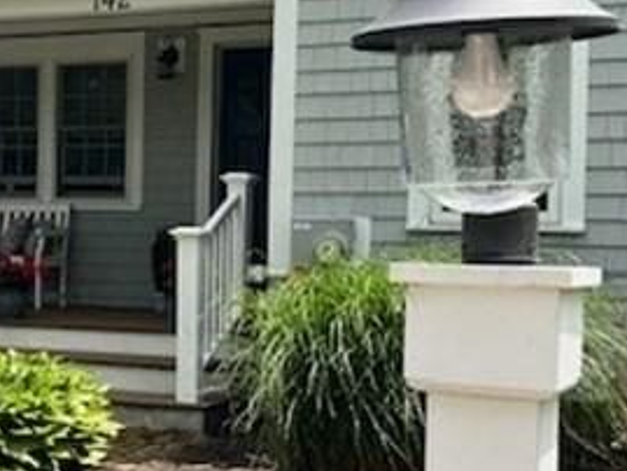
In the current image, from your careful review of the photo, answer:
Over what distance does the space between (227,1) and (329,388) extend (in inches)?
144

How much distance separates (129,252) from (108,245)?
0.21 m

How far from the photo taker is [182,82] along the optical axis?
1055cm

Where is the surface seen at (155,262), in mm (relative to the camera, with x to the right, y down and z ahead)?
(-1255, 212, 10223)

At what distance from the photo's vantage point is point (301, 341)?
5859mm

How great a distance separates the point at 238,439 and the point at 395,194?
168 cm

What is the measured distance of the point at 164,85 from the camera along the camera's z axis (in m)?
10.6

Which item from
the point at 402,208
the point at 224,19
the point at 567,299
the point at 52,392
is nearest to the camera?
the point at 567,299

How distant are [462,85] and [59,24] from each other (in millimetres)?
9001

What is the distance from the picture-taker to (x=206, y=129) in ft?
34.1

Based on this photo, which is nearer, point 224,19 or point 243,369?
point 243,369

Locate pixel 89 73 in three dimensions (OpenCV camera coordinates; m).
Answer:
(-1.89, -1.37, 10.93)

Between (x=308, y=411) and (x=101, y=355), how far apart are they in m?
2.86

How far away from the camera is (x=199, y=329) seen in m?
7.56

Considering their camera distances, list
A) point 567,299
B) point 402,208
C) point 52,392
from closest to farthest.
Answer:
point 567,299, point 52,392, point 402,208

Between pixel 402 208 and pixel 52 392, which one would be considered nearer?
pixel 52 392

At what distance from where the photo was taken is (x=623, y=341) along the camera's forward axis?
19.5 feet

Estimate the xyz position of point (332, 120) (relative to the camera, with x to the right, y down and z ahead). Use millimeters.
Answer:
(108, -685, 7752)

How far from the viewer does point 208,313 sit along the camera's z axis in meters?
7.72

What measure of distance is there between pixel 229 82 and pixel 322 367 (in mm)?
5061

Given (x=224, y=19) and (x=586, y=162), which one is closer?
(x=586, y=162)

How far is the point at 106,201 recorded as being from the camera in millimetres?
10729

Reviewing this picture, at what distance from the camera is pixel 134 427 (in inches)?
301
